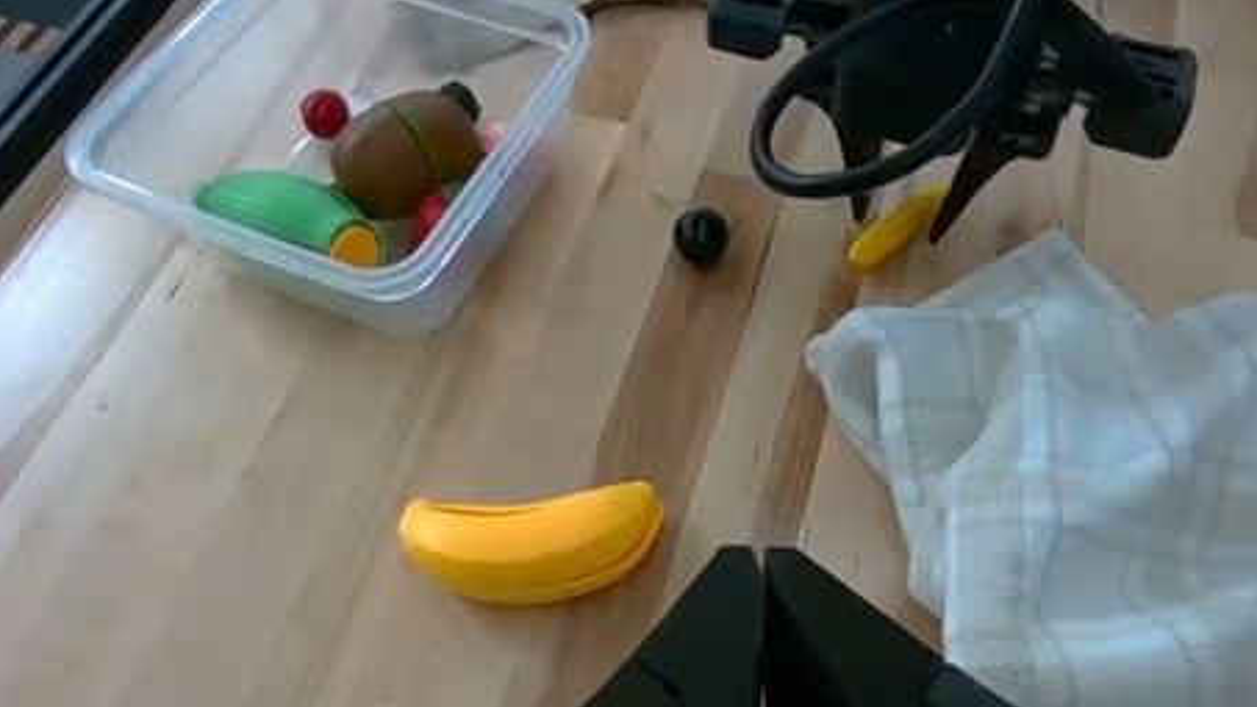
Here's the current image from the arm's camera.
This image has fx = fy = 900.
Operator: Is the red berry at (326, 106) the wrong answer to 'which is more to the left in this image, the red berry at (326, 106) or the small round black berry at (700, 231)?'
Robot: no
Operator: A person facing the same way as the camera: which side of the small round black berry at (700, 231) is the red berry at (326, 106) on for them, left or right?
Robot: left
